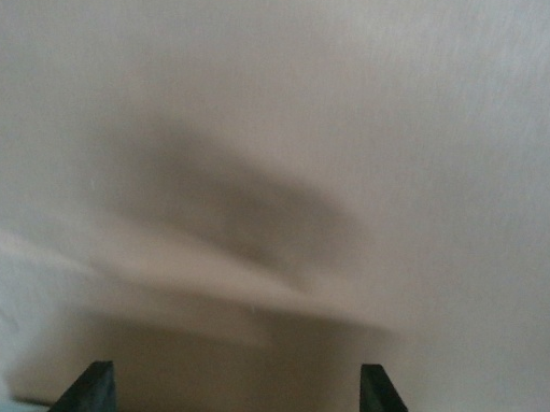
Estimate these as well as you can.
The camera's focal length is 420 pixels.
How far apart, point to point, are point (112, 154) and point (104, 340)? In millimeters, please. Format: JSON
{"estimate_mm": 120}
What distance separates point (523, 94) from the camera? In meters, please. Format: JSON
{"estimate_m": 0.15}
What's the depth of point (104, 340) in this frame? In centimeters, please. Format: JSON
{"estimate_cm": 23}
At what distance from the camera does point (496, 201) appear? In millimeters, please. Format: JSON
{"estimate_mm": 167}
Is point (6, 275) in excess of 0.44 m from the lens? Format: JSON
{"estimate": false}
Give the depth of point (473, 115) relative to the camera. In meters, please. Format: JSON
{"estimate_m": 0.15}
